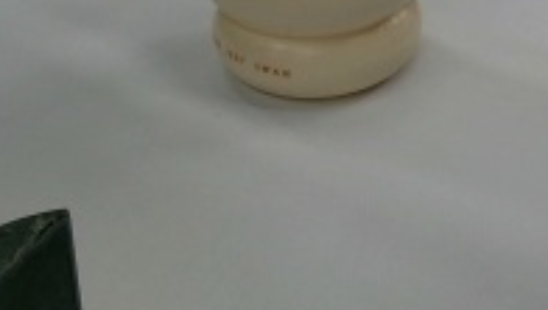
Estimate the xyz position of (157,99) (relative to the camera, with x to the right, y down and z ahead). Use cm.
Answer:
(-5.6, -2.7, 30.3)

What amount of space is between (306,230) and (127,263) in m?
0.067

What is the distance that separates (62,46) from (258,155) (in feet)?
0.519

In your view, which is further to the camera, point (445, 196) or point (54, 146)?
point (54, 146)

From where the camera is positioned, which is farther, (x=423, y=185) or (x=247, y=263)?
(x=423, y=185)

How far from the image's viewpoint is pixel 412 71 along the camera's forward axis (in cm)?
30.3

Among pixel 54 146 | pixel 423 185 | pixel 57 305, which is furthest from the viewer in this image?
pixel 54 146

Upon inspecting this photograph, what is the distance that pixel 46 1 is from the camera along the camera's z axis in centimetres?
40.3

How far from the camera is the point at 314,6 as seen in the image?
25.4 cm

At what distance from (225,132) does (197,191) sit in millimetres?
39

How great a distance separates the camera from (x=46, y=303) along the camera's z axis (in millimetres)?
82

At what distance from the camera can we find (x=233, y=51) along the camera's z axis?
287mm

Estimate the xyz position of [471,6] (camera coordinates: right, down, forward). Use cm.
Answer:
(11.3, -8.4, 34.8)

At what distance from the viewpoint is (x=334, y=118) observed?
27.8 centimetres

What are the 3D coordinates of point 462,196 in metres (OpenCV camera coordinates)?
(0.073, 0.016, 0.232)

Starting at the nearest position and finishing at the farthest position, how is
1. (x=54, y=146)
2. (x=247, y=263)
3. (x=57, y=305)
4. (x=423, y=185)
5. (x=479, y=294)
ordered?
(x=57, y=305), (x=479, y=294), (x=247, y=263), (x=423, y=185), (x=54, y=146)

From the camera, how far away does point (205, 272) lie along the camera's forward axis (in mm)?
216

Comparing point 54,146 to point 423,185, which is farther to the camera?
point 54,146

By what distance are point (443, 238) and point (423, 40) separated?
141 millimetres

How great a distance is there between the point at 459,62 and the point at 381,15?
63 mm

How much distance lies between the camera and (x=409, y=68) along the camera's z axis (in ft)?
1.000

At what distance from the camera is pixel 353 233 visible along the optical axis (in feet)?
0.731

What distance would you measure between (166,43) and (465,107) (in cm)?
16.8
